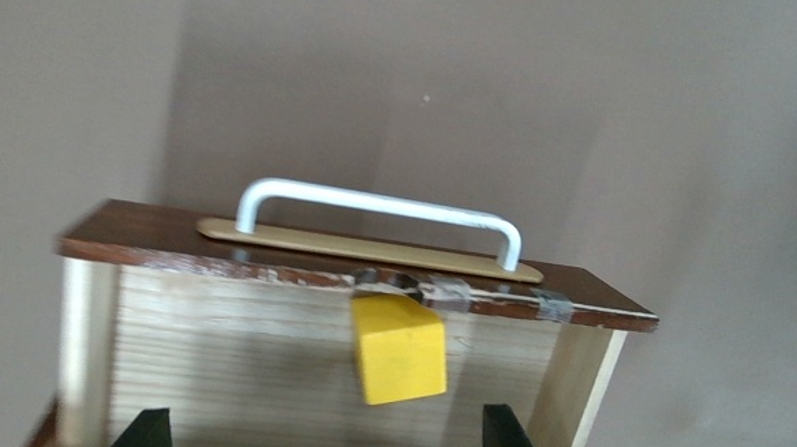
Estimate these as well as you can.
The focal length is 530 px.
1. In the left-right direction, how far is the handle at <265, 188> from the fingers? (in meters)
Best guess: 0.041 m to the left.
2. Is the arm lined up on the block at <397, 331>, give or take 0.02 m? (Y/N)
N
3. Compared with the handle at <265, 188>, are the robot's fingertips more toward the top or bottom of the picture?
The robot's fingertips are closer to the bottom edge than the handle at <265, 188>.
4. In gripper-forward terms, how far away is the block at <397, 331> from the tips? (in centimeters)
The block at <397, 331> is 13.3 cm ahead.
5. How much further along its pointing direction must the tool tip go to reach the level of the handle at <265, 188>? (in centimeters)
Still 12.9 cm.
